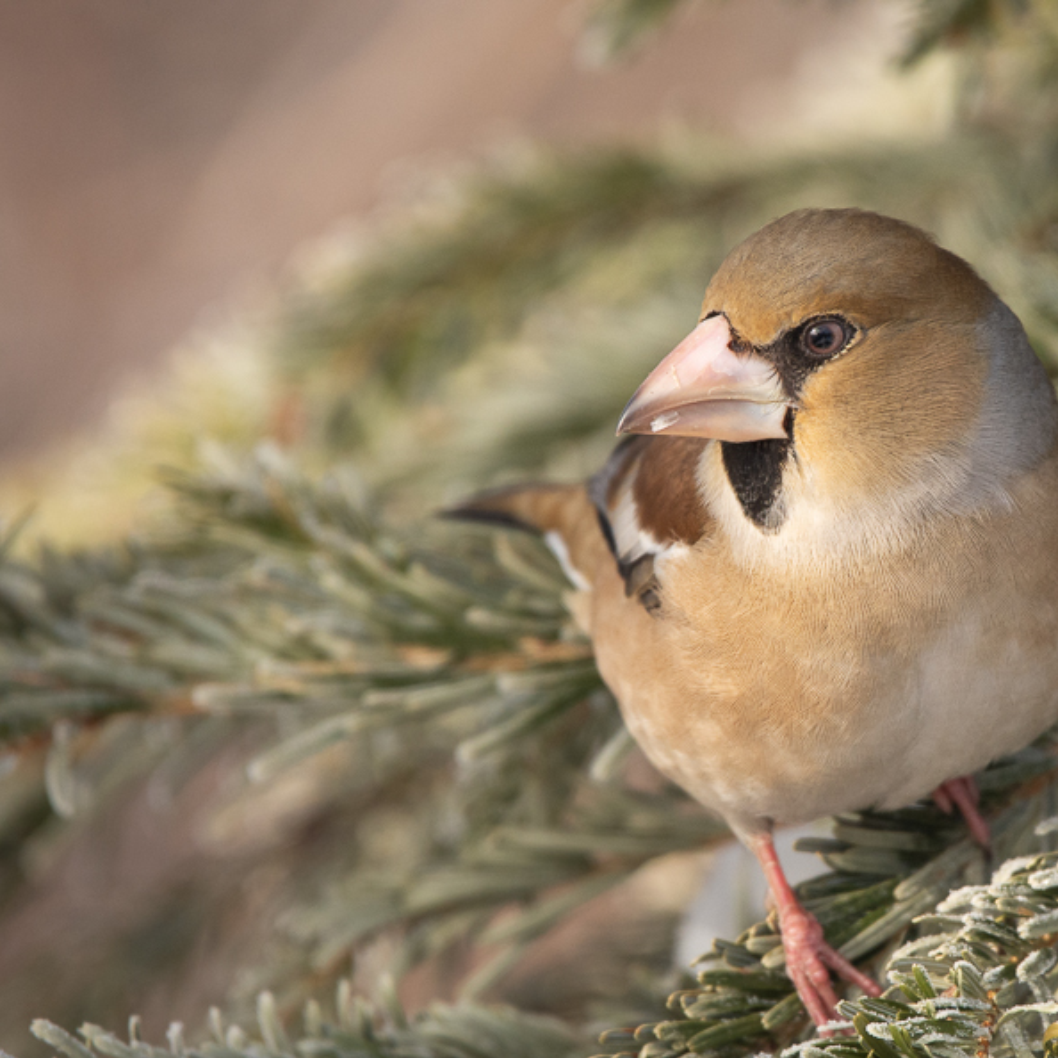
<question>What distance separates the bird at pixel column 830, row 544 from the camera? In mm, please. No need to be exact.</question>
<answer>292 millimetres.</answer>
